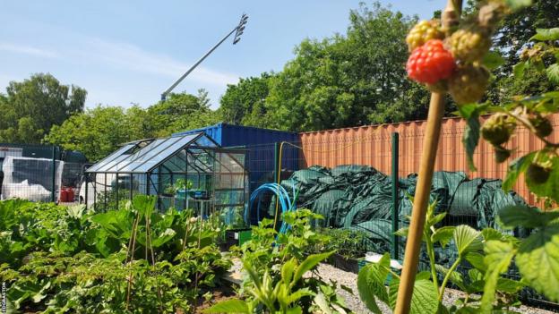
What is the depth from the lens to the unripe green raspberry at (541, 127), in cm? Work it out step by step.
Edge pixels: (537, 114), (546, 137)
True span across the view ≈ 4.0 cm
Span in the image = sqrt((546 - 537)^2 + (137 - 114)^2) = 25 px
Focal length ≈ 400 px
Distance = focal length * true span / span in the image = 400 * 4.0 / 25 = 64.0 cm
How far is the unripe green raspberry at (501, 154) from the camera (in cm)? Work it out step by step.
Edge pixels: (501, 146), (501, 163)
True span across the view ≈ 2.9 cm
Span in the image = 163 - 146 = 17 px
Distance = focal length * true span / span in the image = 400 * 2.9 / 17 = 68.2 cm
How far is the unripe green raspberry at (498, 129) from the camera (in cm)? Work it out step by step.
Edge pixels: (506, 114), (489, 143)
True span across the view ≈ 5.5 cm
Span in the image = sqrt((506 - 489)^2 + (143 - 114)^2) = 34 px
Distance = focal length * true span / span in the image = 400 * 5.5 / 34 = 64.7 cm
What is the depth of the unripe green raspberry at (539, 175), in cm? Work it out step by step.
Edge pixels: (526, 169), (548, 178)
True span across the view ≈ 4.2 cm
Span in the image = sqrt((548 - 526)^2 + (178 - 169)^2) = 24 px
Distance = focal length * true span / span in the image = 400 * 4.2 / 24 = 70.0 cm
